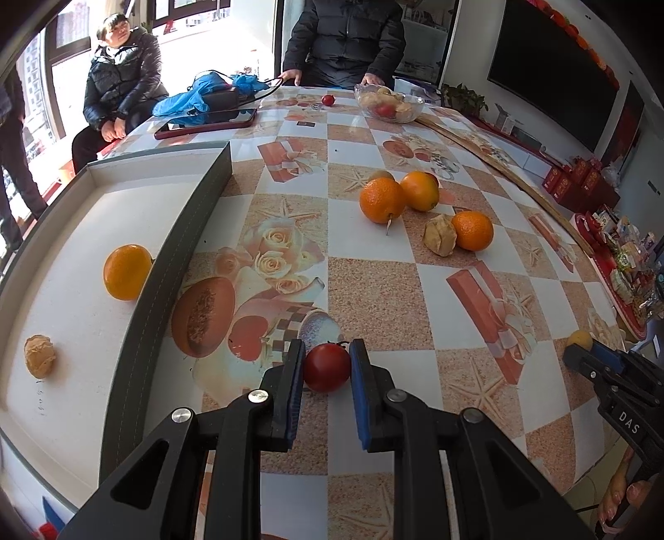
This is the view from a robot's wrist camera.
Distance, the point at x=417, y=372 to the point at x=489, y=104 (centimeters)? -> 250.0
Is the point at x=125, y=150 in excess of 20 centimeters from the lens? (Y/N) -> Y
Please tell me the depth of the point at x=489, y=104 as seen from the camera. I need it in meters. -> 1.466
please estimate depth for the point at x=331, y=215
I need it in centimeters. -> 19.5
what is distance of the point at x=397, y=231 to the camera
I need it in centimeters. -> 19.4
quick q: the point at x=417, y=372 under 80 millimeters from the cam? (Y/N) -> N
